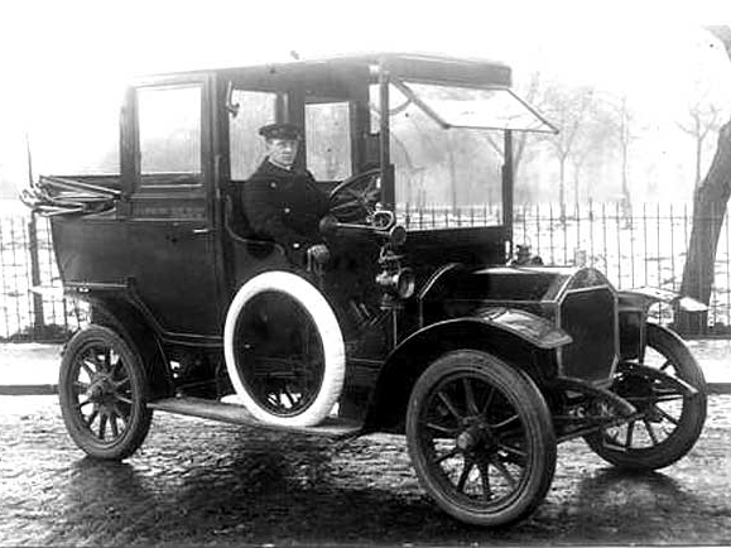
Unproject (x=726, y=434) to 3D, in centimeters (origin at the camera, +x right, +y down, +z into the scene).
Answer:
(231, 103, 658)

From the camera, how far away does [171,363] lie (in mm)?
6255

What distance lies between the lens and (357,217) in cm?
550

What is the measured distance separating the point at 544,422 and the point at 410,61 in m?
1.87

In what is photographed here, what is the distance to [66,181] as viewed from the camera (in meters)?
6.35

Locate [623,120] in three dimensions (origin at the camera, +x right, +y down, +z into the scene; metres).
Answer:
(5.93, -3.53, 23.65)

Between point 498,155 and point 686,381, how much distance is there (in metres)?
1.62

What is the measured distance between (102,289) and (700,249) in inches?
254

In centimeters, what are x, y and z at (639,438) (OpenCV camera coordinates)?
(169, 102, 634)

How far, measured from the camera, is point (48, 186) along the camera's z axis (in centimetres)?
643

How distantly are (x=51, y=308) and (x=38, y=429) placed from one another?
649 cm

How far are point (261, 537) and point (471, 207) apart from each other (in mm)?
2101

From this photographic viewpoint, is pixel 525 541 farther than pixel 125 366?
No

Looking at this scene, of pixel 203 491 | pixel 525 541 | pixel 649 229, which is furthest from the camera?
pixel 649 229

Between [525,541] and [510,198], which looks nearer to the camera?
[525,541]

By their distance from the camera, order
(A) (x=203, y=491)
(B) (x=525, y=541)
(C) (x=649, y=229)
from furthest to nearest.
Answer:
(C) (x=649, y=229), (A) (x=203, y=491), (B) (x=525, y=541)

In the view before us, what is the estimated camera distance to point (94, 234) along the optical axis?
6.17 meters

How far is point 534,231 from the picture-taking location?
73.8 feet

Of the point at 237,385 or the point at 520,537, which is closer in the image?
the point at 520,537

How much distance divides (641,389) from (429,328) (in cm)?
150

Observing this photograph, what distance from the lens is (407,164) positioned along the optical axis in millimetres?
5127

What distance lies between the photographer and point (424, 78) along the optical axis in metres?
5.12

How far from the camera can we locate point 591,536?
14.8 ft
